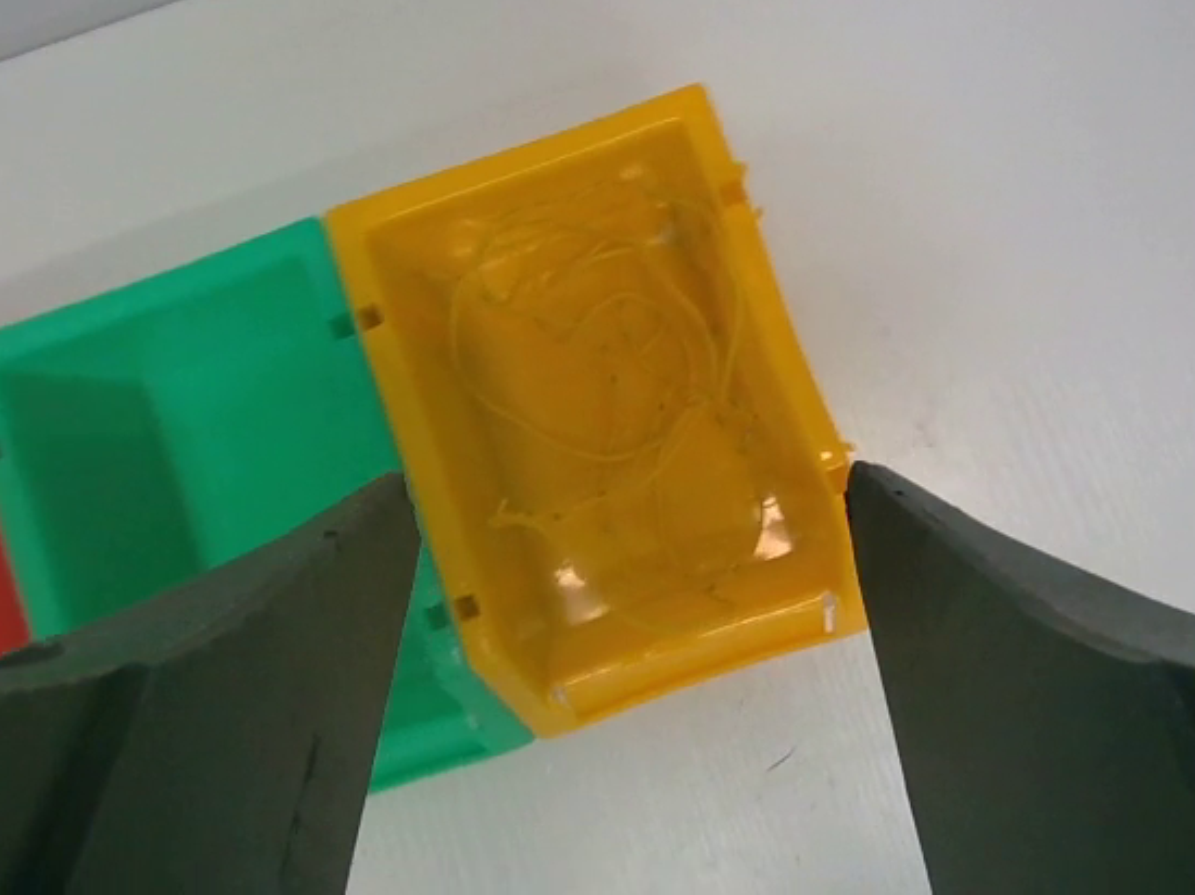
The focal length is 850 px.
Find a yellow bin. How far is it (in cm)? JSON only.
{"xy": [624, 450], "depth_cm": 31.6}
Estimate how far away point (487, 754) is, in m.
0.28
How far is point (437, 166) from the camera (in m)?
0.33
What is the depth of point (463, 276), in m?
0.31
